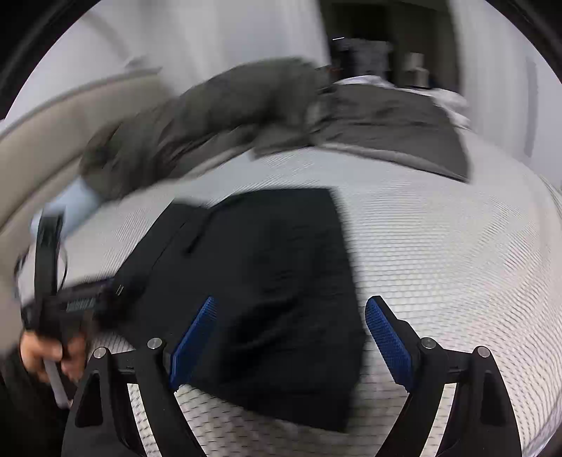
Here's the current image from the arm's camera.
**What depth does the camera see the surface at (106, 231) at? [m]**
0.441 metres

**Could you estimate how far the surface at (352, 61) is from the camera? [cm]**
216.4 centimetres

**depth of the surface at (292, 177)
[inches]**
17.6 inches

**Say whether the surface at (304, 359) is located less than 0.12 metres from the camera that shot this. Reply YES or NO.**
NO

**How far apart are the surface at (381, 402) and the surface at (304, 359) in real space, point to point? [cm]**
7.1 centimetres

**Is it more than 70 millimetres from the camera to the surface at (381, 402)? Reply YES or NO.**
YES

